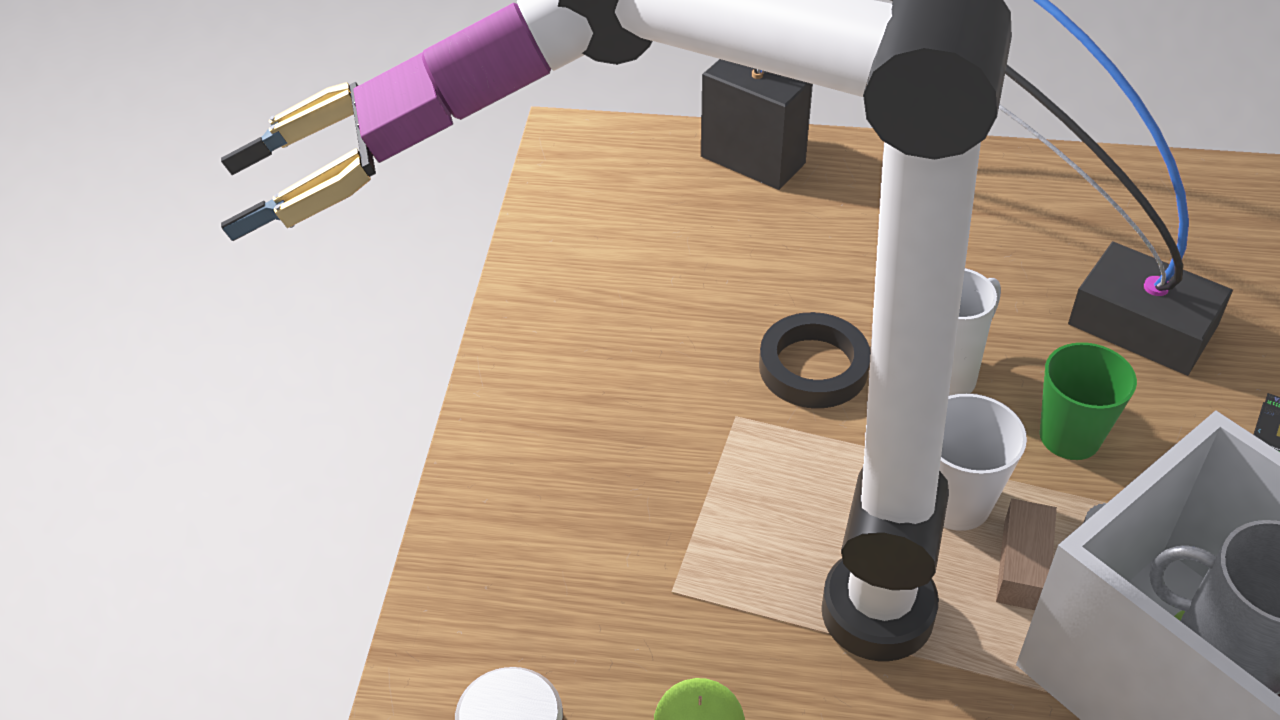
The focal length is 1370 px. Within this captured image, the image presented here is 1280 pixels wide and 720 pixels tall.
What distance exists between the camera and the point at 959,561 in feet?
3.959

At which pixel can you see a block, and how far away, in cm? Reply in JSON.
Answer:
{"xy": [1025, 553], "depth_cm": 117.0}

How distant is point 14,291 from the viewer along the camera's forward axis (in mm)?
2743

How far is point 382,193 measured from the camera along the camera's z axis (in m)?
2.933

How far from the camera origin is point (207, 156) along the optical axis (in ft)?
9.937

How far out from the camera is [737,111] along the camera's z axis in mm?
1517

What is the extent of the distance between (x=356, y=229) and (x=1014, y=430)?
6.324ft

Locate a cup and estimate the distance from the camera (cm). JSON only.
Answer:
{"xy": [978, 447], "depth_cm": 123.8}

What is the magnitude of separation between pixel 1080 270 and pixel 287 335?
1653 millimetres

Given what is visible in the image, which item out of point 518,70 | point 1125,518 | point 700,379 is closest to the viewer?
point 518,70

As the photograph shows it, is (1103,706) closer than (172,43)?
Yes

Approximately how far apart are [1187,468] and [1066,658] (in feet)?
0.592

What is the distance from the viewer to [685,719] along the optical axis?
1039 mm

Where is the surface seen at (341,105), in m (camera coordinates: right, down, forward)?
(-0.227, -0.194, 1.043)

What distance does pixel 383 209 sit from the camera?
2897 mm

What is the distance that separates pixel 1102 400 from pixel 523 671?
1.964 ft

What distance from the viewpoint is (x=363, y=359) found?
2.600 metres

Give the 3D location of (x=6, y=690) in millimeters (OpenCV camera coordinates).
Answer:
(-984, 513, 2130)

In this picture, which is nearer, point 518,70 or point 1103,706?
point 518,70
